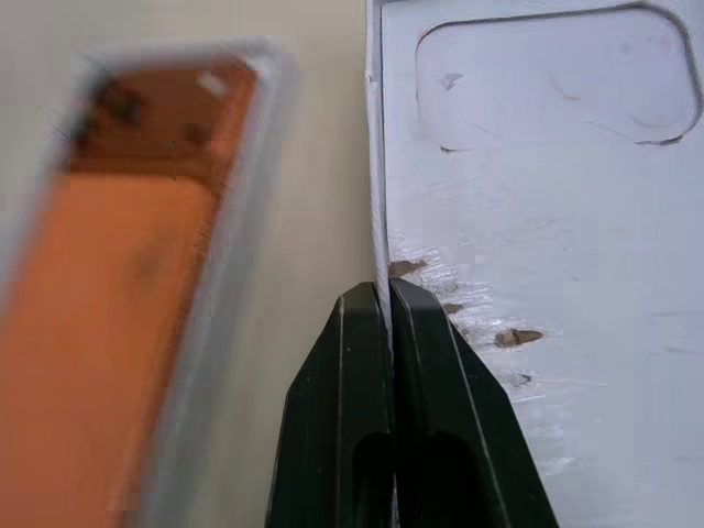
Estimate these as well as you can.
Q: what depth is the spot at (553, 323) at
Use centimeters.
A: 9.8 cm
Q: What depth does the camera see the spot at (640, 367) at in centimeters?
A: 9.3 cm
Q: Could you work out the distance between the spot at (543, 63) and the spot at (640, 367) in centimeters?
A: 8.5 cm
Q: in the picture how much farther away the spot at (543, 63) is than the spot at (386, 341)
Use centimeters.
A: 4.9 cm
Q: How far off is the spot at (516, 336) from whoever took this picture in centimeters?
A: 9.8 cm
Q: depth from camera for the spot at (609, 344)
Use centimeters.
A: 9.5 cm
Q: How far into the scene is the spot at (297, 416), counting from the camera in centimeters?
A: 6.1 cm
